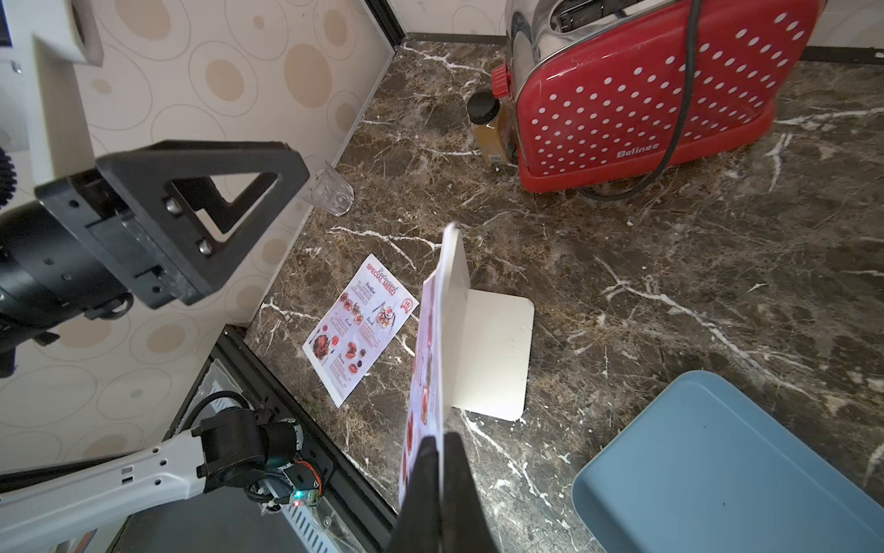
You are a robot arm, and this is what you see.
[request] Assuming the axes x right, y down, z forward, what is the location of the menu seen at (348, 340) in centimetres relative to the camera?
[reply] -15.8, 10.6, 53.2
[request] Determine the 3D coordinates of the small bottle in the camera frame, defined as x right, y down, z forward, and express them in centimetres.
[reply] 6.5, -19.8, 40.9
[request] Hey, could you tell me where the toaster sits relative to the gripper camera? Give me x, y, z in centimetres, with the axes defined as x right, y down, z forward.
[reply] 13.8, -17.0, 28.3
